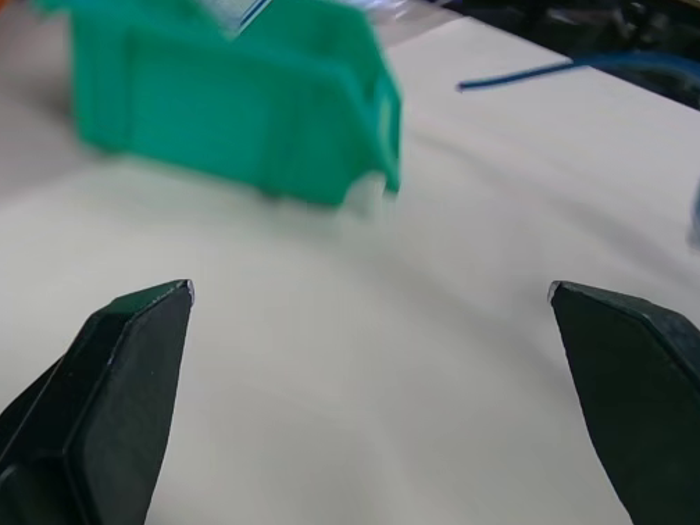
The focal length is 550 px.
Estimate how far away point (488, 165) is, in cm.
35.8
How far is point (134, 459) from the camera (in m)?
0.072
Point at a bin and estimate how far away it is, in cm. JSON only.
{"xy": [284, 109], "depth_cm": 24.4}
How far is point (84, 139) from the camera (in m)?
0.273
